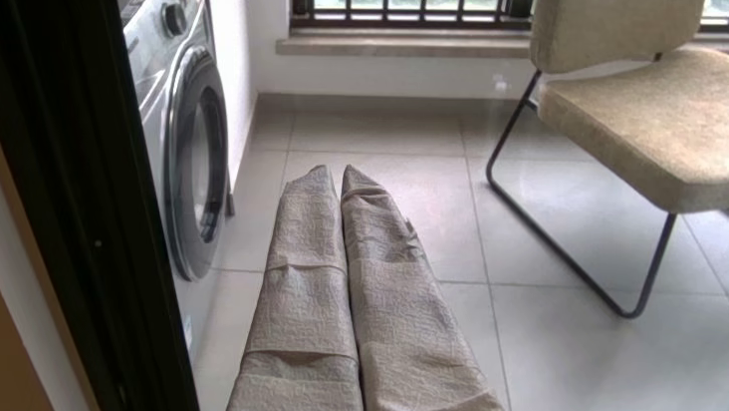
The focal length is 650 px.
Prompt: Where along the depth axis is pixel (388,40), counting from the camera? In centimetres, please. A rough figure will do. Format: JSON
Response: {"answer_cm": 212}

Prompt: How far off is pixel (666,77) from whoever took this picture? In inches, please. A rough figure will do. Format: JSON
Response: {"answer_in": 71}

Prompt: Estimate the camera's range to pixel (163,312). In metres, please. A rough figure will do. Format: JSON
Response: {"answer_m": 0.84}

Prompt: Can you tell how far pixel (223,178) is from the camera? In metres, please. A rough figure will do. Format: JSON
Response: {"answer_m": 1.49}

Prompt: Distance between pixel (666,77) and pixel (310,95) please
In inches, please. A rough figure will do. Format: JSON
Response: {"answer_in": 42}

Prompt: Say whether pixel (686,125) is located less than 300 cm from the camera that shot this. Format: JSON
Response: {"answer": true}

